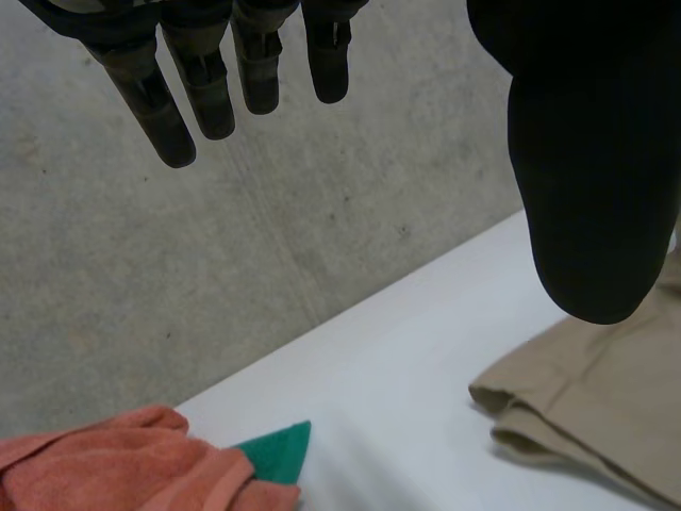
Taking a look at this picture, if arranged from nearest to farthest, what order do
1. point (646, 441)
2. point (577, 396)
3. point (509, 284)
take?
point (646, 441) → point (577, 396) → point (509, 284)

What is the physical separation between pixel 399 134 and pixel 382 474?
1.924 feet

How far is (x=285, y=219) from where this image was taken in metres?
0.67

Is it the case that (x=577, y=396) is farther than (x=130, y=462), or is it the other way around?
(x=130, y=462)

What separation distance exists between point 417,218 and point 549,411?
20.57 inches

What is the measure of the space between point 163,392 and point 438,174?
58.7 centimetres

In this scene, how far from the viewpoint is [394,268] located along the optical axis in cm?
74.2

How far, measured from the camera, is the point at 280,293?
671 millimetres

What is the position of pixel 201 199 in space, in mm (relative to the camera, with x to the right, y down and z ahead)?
(-209, -89, 624)

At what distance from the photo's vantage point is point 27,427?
1.815 feet

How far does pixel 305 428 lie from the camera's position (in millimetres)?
382

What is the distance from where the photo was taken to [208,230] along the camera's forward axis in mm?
629

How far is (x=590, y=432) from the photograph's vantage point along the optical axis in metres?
0.24

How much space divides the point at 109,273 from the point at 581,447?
585mm

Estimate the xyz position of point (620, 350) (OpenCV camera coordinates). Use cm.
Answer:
(20.5, 6.7, 30.3)

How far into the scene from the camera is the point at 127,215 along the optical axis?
589mm

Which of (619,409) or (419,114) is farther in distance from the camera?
(419,114)

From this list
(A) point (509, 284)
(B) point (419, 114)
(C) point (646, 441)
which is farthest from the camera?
(B) point (419, 114)

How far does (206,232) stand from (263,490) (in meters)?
0.41

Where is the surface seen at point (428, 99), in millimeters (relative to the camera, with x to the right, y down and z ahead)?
(158, -290, 757)

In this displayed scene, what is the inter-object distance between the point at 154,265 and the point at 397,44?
551mm

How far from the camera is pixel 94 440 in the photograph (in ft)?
1.14

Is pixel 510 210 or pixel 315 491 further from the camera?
pixel 510 210
